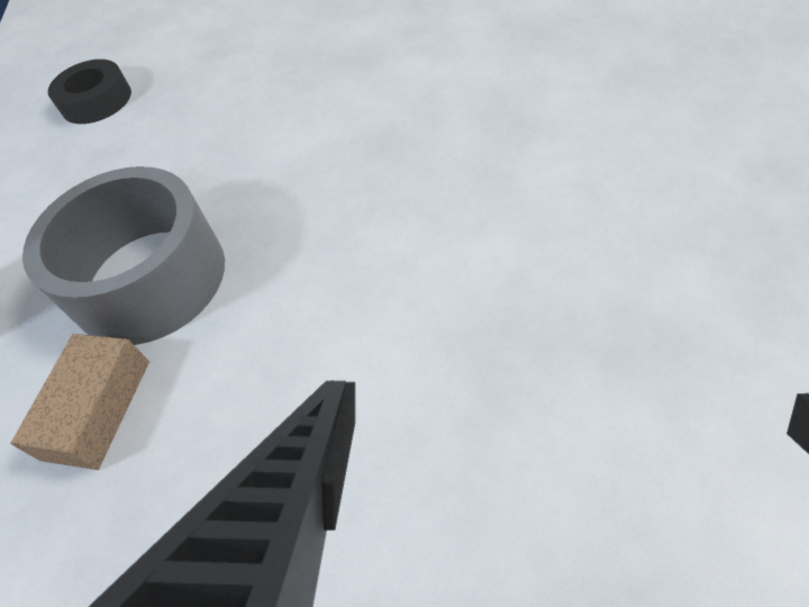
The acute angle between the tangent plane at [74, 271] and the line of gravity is 0°.
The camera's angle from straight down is 35°.
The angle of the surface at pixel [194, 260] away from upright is 0°.
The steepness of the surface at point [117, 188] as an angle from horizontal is 90°.
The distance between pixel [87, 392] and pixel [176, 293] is 67 mm.
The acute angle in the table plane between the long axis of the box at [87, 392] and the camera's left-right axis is 80°.
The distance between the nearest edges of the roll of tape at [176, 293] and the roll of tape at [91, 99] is 135 mm.
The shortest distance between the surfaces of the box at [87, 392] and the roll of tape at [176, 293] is 8 mm.
